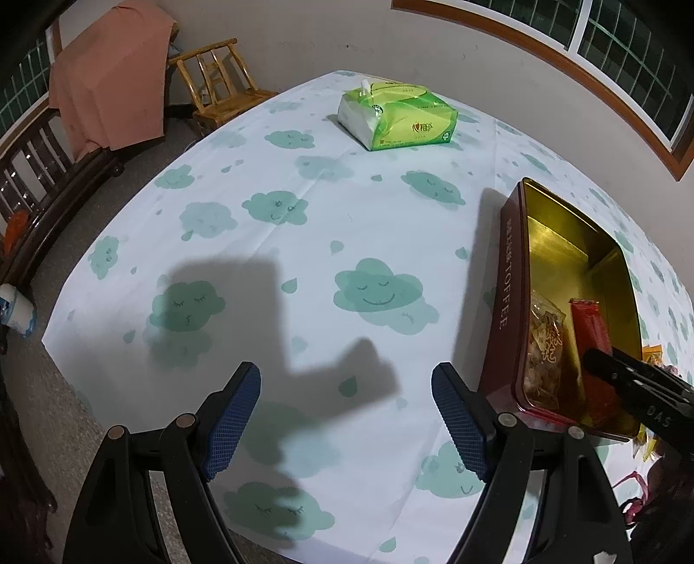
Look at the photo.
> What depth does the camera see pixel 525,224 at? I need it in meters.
About 0.178m.
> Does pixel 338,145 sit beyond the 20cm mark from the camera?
Yes.
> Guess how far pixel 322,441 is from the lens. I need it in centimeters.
About 14.5cm.
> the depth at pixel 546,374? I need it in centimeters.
About 14.9cm.
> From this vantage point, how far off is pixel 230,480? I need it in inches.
About 5.0in.
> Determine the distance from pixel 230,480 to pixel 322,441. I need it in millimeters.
About 67mm.
